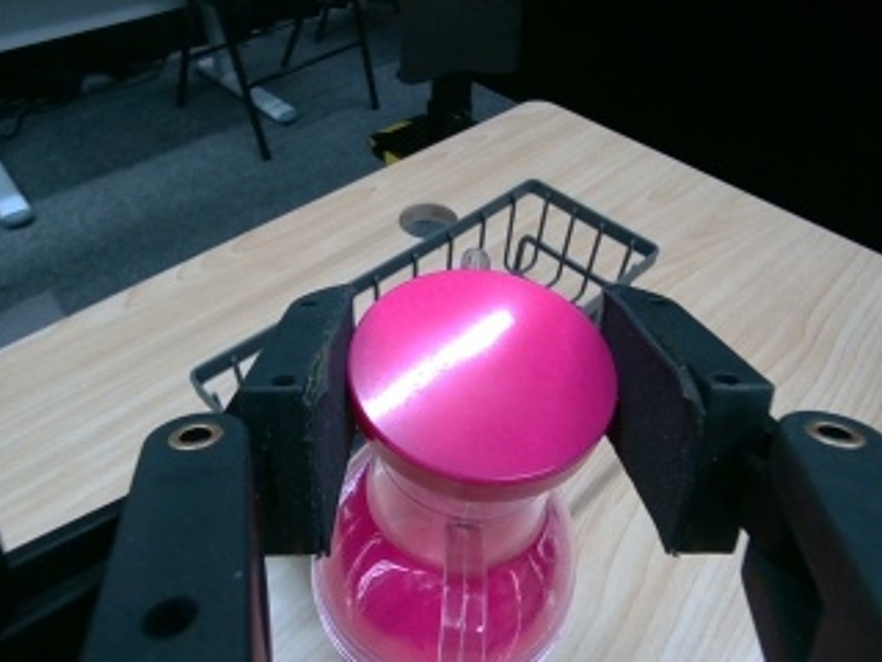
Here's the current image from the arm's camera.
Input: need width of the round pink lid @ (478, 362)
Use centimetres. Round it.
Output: approx. 4 cm
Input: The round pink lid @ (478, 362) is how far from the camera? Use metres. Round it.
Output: approx. 0.09 m
